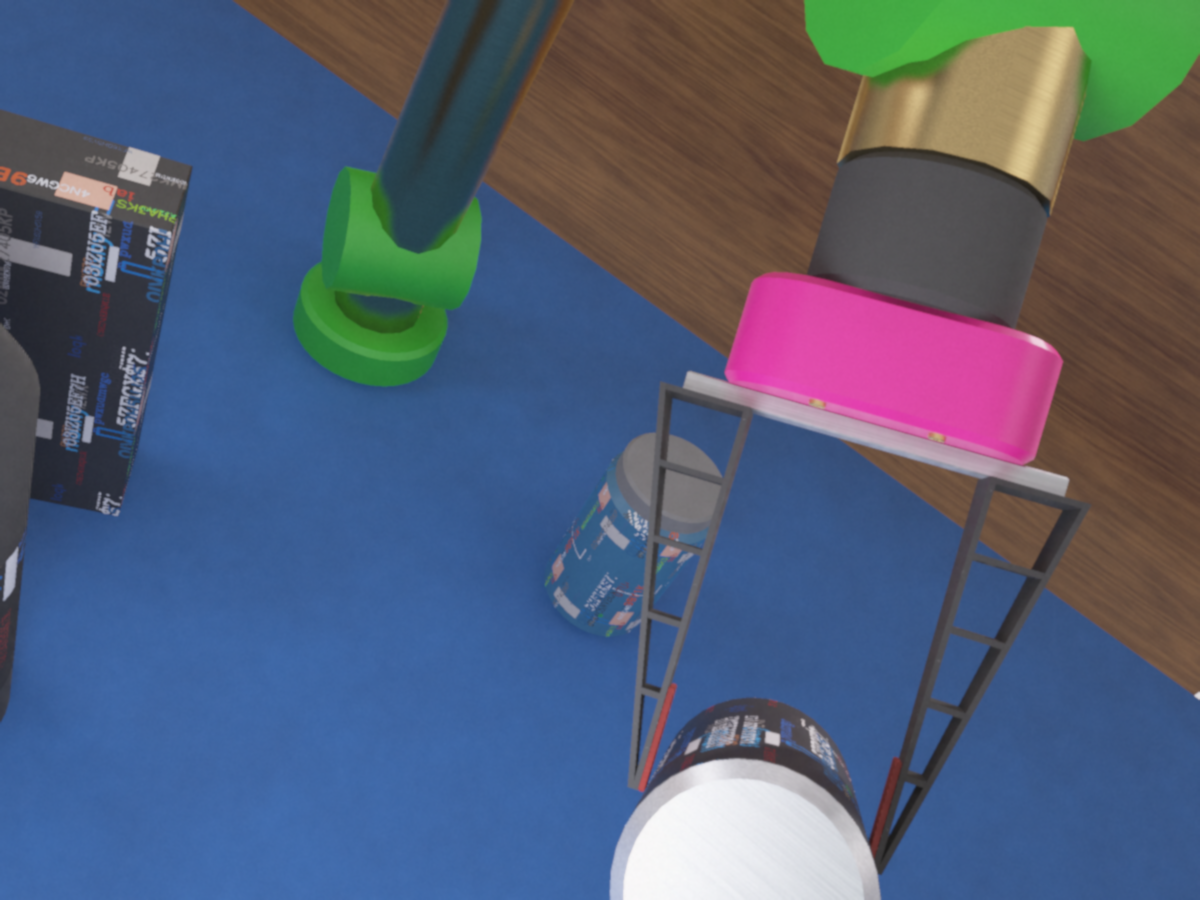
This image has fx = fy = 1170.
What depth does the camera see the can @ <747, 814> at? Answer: About 11.2 inches
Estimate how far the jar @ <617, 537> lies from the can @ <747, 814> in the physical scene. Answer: About 16.9 inches
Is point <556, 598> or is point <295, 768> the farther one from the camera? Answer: Point <556, 598>
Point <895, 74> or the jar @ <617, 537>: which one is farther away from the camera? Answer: The jar @ <617, 537>
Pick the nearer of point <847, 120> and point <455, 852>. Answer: Point <455, 852>
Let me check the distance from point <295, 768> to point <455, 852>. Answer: About 3.9 inches
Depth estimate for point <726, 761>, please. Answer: About 11.4 inches
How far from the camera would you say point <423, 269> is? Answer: About 30.8 inches
